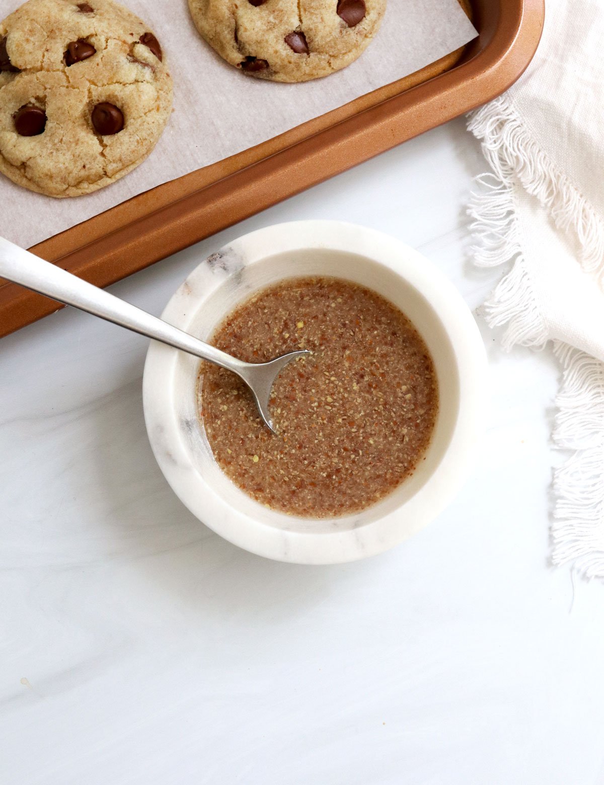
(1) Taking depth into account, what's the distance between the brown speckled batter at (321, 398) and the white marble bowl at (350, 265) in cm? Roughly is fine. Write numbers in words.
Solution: four centimetres
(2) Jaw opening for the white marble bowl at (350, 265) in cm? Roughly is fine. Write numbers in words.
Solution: ten centimetres
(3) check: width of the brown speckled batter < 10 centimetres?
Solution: yes
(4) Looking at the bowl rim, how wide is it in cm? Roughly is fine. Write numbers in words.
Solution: ten centimetres
